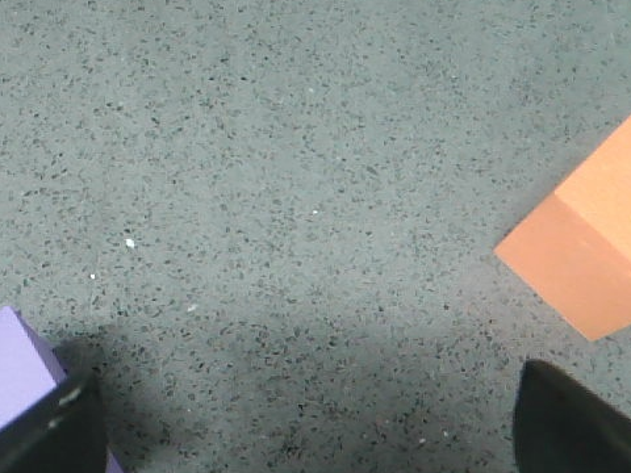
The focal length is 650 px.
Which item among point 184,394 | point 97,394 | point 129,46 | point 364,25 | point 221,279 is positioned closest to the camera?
point 97,394

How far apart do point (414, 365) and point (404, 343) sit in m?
0.010

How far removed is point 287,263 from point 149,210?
66 mm

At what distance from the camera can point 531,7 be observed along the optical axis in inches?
14.66

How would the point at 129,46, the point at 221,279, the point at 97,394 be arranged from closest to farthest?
the point at 97,394, the point at 221,279, the point at 129,46

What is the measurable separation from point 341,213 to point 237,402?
9.8cm

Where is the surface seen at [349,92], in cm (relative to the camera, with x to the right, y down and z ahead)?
(1.7, -7.3, 33.0)

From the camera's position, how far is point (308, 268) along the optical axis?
0.289m

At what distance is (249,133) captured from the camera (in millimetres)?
311

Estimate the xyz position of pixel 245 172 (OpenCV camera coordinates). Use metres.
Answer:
(-0.033, -0.030, 0.302)

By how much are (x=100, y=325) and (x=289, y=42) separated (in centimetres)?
17.1

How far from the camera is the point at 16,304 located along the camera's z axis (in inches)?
10.34

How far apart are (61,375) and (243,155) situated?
132 millimetres

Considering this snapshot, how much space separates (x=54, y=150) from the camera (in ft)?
0.956

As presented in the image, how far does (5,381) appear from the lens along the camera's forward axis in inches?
7.68

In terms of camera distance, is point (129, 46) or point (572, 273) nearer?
point (572, 273)

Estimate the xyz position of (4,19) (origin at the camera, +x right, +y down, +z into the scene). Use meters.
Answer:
(-0.150, -0.105, 0.314)

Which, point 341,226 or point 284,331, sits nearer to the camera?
point 284,331

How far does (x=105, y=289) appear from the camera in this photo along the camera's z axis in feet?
0.888

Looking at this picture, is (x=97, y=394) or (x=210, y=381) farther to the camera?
(x=210, y=381)

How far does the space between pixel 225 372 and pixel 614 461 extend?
0.200 metres

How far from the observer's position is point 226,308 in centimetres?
27.6

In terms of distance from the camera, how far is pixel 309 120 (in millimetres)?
319
